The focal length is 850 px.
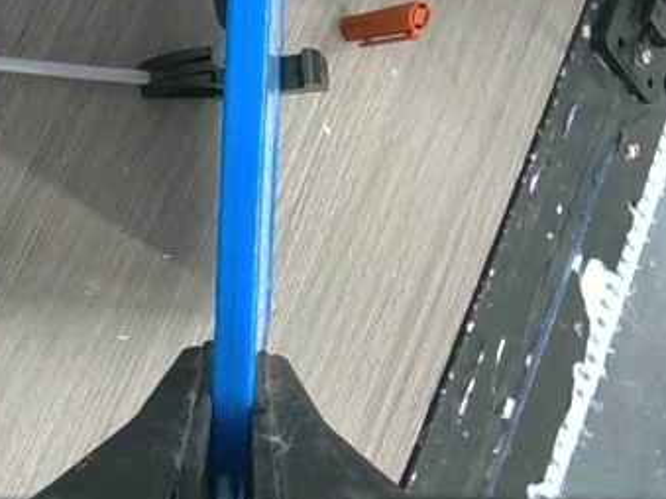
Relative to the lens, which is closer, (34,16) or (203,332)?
(34,16)

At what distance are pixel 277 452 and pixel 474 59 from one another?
36.6cm

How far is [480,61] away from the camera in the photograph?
436 millimetres

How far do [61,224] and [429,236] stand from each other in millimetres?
192

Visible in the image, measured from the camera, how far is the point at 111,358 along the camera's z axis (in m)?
0.30

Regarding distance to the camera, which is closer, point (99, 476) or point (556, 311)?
point (99, 476)

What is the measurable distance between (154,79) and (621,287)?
1.136 ft

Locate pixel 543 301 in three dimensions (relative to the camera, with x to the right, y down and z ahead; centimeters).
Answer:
(11.5, 2.9, 48.5)

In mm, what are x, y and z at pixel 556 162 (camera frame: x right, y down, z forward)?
(122, -48, 486)

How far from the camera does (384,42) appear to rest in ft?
1.20

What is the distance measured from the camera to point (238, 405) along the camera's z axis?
11.4 centimetres

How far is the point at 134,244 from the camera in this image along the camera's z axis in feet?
1.00

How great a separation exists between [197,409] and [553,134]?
406mm

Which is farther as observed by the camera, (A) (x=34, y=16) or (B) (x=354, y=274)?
(B) (x=354, y=274)

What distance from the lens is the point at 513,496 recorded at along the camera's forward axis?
47.7 centimetres

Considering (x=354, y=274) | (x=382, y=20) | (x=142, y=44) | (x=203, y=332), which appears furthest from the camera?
(x=354, y=274)

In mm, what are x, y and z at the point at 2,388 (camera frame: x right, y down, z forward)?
(-111, 47, 274)

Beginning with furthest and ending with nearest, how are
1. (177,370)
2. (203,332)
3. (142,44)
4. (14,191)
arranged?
(203,332)
(142,44)
(14,191)
(177,370)

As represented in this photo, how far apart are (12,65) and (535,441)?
1.150ft

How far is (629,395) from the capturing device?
0.56 metres

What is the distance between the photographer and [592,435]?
527 millimetres

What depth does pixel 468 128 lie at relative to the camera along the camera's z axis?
433 mm

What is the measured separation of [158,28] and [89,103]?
0.04 meters
